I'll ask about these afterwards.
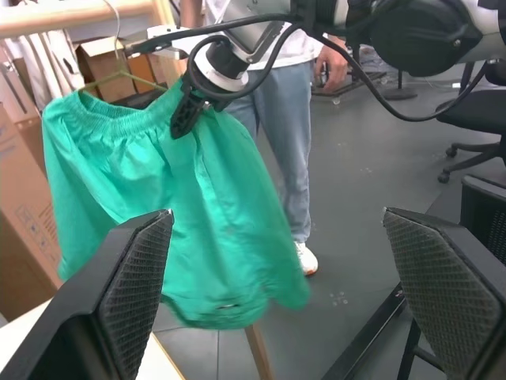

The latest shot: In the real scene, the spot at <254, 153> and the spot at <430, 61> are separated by 0.207 m, point to point.
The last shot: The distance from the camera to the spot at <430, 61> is 0.256 m.
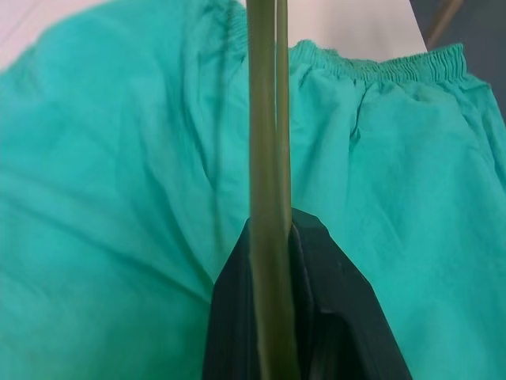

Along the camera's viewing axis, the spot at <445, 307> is 0.147 m out.
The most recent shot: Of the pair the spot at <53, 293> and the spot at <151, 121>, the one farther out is the spot at <151, 121>.
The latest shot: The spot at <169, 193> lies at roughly 0.170 m from the camera.
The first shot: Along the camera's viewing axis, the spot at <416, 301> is 0.087 m out.
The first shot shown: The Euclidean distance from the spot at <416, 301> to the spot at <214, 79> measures 0.301 m.
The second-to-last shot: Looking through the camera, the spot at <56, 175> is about 0.375 m away.
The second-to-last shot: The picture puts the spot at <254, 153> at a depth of 0.391 m.
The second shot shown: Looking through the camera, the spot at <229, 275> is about 0.068 m away.
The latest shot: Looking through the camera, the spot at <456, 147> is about 0.193 m away.
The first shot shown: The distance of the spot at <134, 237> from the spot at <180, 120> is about 0.312 m.
